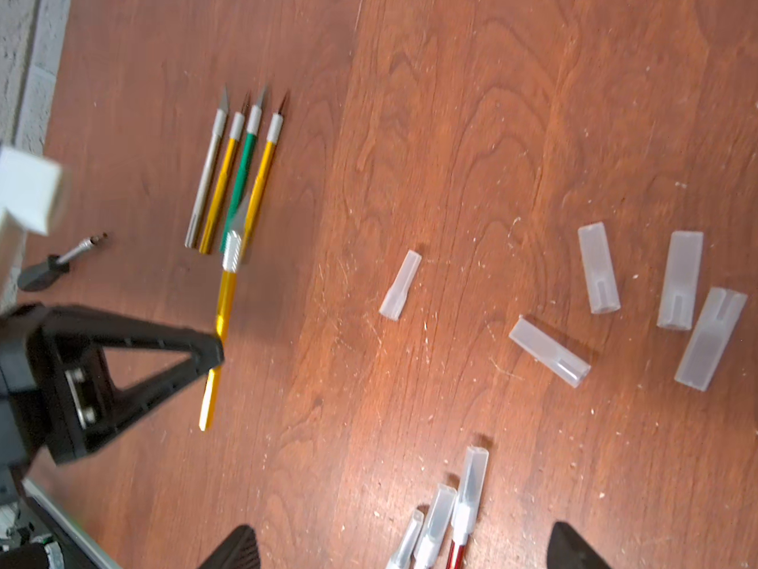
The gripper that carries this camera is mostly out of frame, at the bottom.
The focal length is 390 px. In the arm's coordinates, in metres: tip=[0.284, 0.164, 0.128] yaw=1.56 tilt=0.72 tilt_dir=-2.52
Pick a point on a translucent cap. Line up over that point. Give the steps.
Translucent cap: at (466, 507)
Spot straight below the gripper: (514, 452)
Gap right in the picture ~ -0.023 m
Gap up in the picture ~ -0.027 m
Picture right, in the arm's axes = (cos(yaw), sin(yaw)) = (cos(1.56), sin(1.56)) = (0.011, 1.000)
Picture up, in the arm's axes = (-sin(yaw), cos(yaw)) = (-1.000, 0.011)
Move = gap right * picture right + gap up * picture up = -0.023 * (0.011, 1.000) + (-0.027) * (-1.000, 0.011) = (0.027, -0.023) m
New position = tip + move = (0.284, 0.164) + (0.027, -0.023) = (0.311, 0.141) m
Distance to move = sqrt(0.027**2 + (-0.023)**2) = 0.035 m
Lined up before the move (within 0.02 m)? 0.035 >= 0.02, so no
